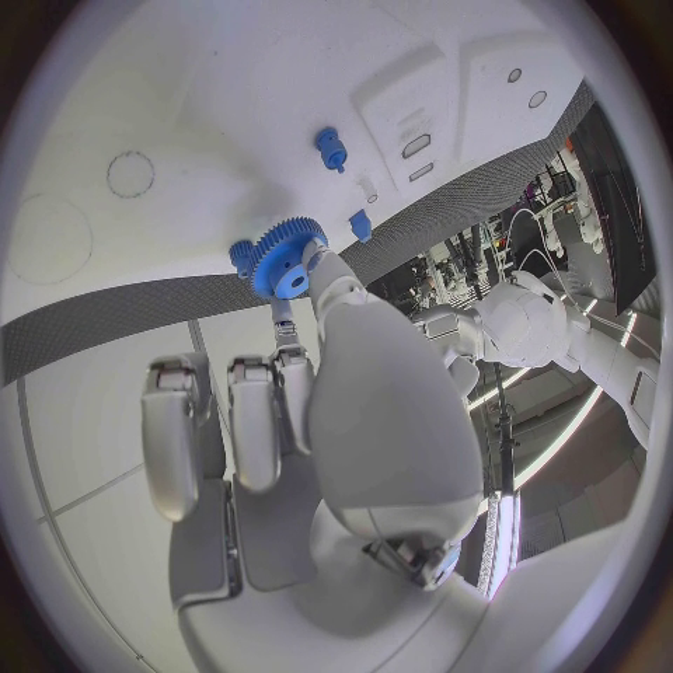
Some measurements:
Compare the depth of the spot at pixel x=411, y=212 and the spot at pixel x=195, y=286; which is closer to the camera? spot at pixel x=195, y=286
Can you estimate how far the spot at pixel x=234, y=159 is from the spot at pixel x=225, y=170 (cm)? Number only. 0.8
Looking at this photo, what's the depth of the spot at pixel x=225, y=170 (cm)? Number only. 7.8
